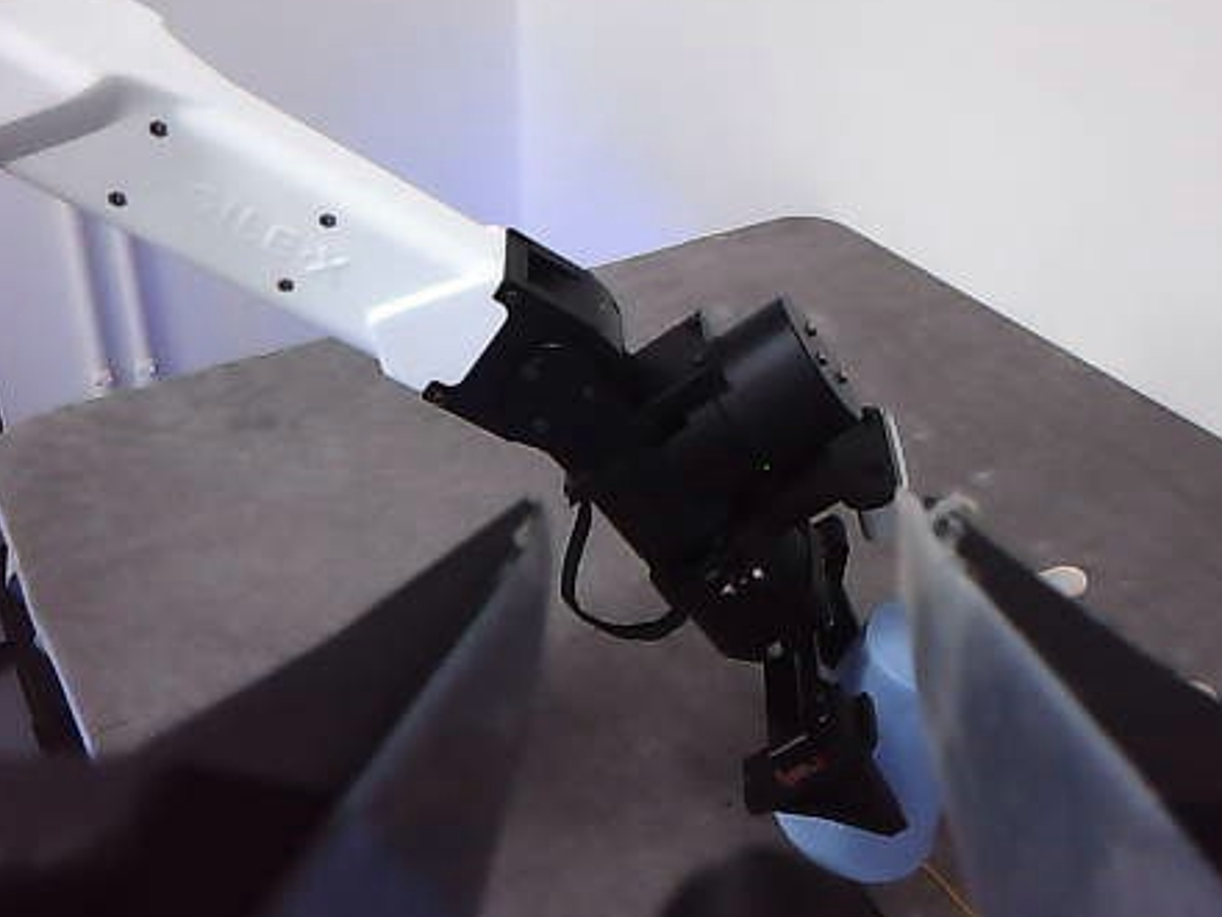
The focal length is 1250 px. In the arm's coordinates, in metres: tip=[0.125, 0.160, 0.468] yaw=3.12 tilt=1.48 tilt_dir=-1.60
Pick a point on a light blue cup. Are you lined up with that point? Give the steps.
Light blue cup: at (879, 665)
Spot straight below the gripper: below the image
Offset right in the image ≈ 0.088 m
Offset up in the image ≈ 0.296 m
Image right, in the arm's axes = (cos(yaw), sin(yaw)) = (cos(3.12), sin(3.12)) = (-1.000, 0.022)
Image up, in the arm's axes = (-sin(yaw), cos(yaw)) = (-0.022, -1.000)
Move = offset right · image right + offset up · image up = 0.088 · (-1.000, 0.022) + 0.296 · (-0.022, -1.000) = (-0.095, -0.294) m
New position = tip + move = (0.125, 0.160) + (-0.095, -0.294) = (0.030, -0.134) m
Length of the move = √((-0.095)² + (-0.294)²) = 0.309 m
Lined up (within 0.02 m)? 0.309 ≥ 0.02, so no
